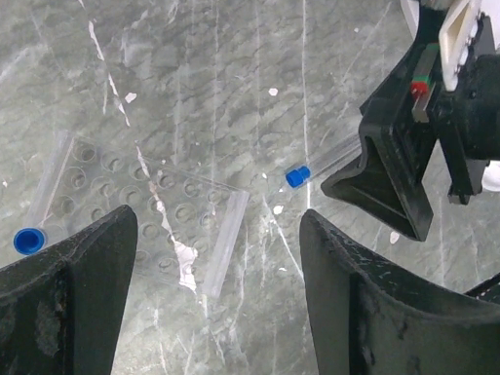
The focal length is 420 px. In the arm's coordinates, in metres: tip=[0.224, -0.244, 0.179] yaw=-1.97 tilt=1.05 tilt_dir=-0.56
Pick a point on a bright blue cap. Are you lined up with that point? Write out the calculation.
Bright blue cap: at (30, 238)
Where the gripper would land if lowered vertically: (166, 218)
Gap right in the image ≈ -0.077 m
Gap up in the image ≈ -0.012 m
Image right, in the arm's axes = (cos(yaw), sin(yaw)) = (cos(-1.97), sin(-1.97)) = (-0.389, -0.921)
Image up, in the arm's axes = (-sin(yaw), cos(yaw)) = (0.921, -0.389)
Move = gap right × image right + gap up × image up = -0.077 × (-0.389, -0.921) + (-0.012) × (0.921, -0.389) = (0.019, 0.076) m
Target = tip + move = (0.224, -0.244) + (0.019, 0.076) = (0.243, -0.168) m
Distance to move = √(0.019² + 0.076²) = 0.078 m
Lined up (within 0.02 m)? 0.078 ≥ 0.02, so no
